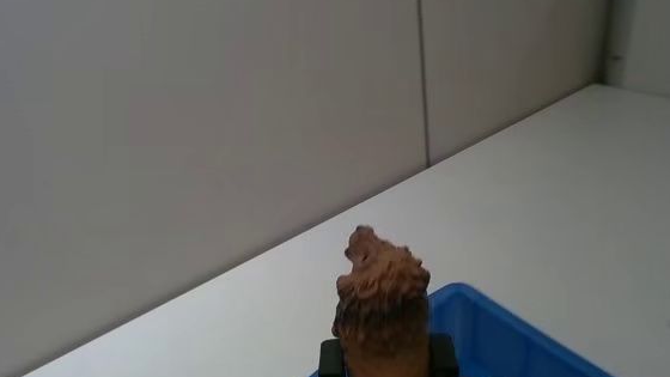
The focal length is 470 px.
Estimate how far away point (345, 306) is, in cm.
15.8
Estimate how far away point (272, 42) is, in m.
0.456
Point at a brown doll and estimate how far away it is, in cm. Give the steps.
Pixel: (381, 316)
Endpoints: (341, 339), (427, 338)
Apparent span = √((427 - 341)² + (339 - 338)²) = 86 px
True span ≈ 2.9 cm
Depth = focal length × true span / apparent span = 470 × 2.9 / 86 = 15.8 cm
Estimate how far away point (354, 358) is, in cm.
15.7
